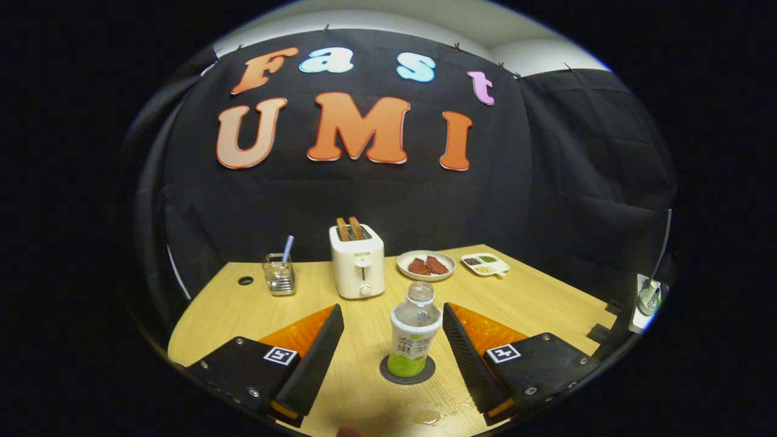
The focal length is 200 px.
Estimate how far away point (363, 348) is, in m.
0.294
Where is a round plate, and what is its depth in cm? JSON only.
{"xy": [405, 258], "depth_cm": 68.0}
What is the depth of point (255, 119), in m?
0.466
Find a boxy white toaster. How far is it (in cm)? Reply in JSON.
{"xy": [357, 254], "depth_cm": 41.8}
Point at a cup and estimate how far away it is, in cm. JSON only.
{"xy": [279, 271], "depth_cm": 44.3}
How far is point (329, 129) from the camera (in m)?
0.578
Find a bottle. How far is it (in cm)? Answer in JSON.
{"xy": [416, 316], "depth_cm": 17.6}
